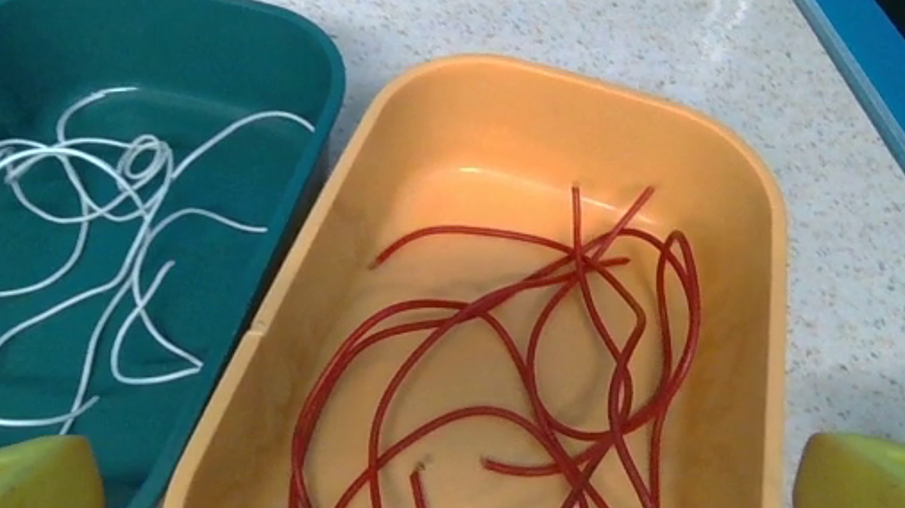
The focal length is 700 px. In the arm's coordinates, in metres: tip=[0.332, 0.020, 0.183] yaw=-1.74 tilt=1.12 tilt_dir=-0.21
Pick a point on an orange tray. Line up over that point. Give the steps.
Orange tray: pixel (541, 135)
Going straight down, the gripper lands: below the picture
Offset right in the picture ≈ 0.055 m
Offset up in the picture ≈ 0.190 m
Picture right, in the arm's axes = (cos(yaw), sin(yaw)) = (cos(-1.74), sin(-1.74)) = (-0.168, -0.986)
Picture up, in the arm's axes = (-sin(yaw), cos(yaw)) = (0.986, -0.168)
Move = offset right × picture right + offset up × picture up = 0.055 × (-0.168, -0.986) + 0.190 × (0.986, -0.168) = (0.178, -0.086) m
Target = tip + move = (0.332, 0.020) + (0.178, -0.086) = (0.510, -0.066) m
Length of the move = √(0.178² + (-0.086)²) = 0.198 m
Lined up to begin with (within 0.02 m)? 0.198 ≥ 0.02, so no
